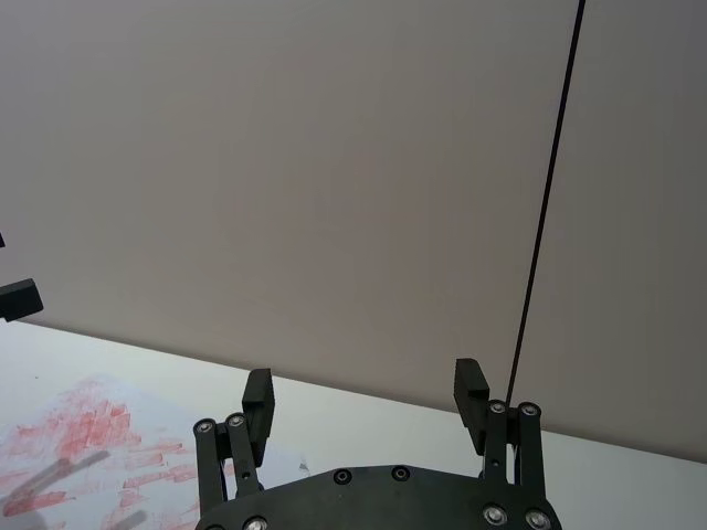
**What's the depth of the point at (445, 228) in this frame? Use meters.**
0.43 meters.

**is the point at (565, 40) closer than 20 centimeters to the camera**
No

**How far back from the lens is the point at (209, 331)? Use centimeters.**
53 centimeters or so.

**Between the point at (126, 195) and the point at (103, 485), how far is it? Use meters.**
About 0.31 meters apart.

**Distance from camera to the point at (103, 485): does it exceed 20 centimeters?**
Yes

